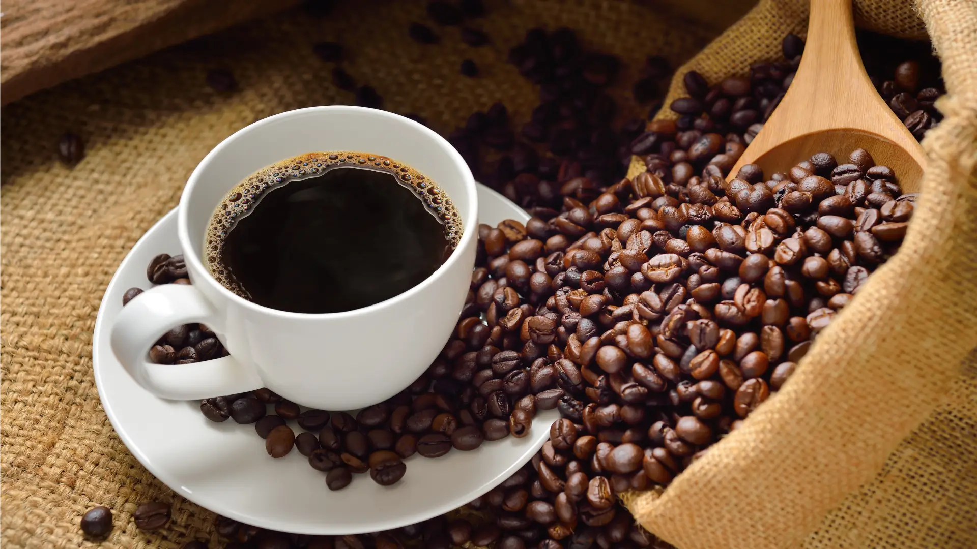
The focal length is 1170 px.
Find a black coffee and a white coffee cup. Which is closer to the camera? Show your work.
Black coffee: pixel (331, 233), depth ≈ 35.6 cm
White coffee cup: pixel (305, 338), depth ≈ 30.9 cm
Compare the depths: 30.9 < 35.6
Closer: white coffee cup
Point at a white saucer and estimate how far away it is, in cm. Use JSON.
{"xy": [291, 478], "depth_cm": 34.3}
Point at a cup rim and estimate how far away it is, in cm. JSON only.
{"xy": [306, 112], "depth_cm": 35.1}
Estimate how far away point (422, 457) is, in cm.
35.0
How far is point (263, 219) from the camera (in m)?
0.354
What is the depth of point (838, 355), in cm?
30.0
